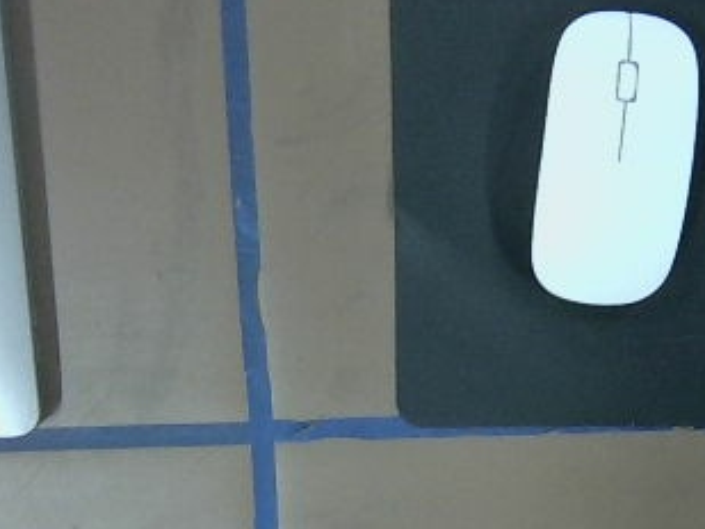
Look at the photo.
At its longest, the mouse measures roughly 11 cm.
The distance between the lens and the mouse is 40 cm.
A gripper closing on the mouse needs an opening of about 6 cm.
